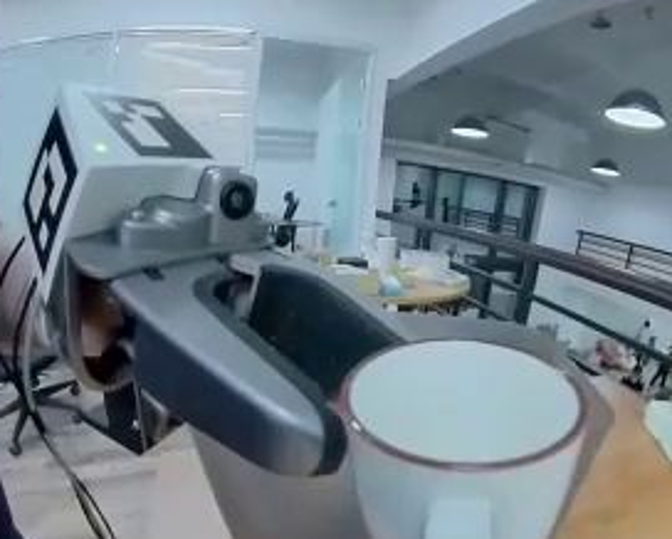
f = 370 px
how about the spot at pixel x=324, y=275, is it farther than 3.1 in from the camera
yes
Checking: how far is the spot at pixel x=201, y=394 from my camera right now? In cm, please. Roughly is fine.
11 cm
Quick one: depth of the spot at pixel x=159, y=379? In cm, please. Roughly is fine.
12 cm
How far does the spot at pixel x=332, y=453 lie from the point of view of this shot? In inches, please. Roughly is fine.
4 in
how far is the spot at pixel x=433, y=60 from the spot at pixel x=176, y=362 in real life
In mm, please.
3046 mm
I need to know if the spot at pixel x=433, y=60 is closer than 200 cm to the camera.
no
